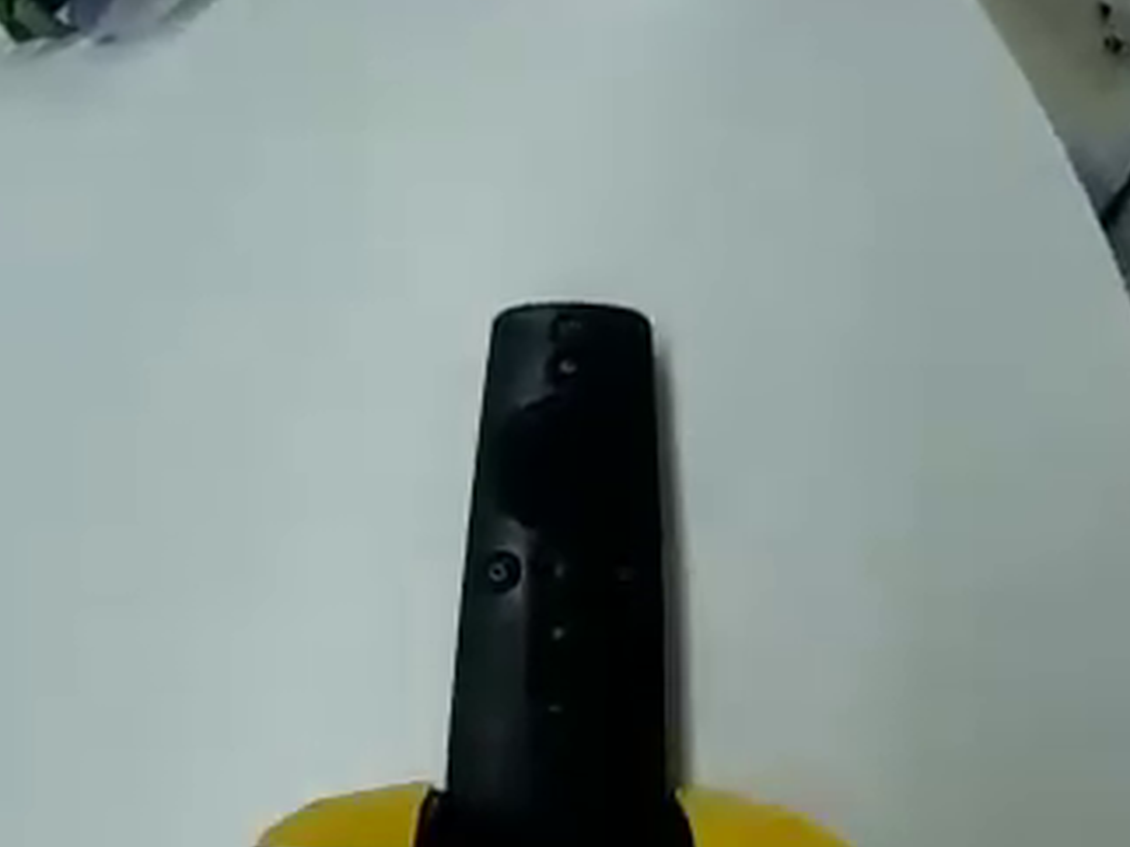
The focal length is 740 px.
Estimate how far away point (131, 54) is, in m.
0.34
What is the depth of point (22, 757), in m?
0.14
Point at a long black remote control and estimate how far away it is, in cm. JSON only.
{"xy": [547, 827], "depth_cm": 10.0}
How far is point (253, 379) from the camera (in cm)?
19.0
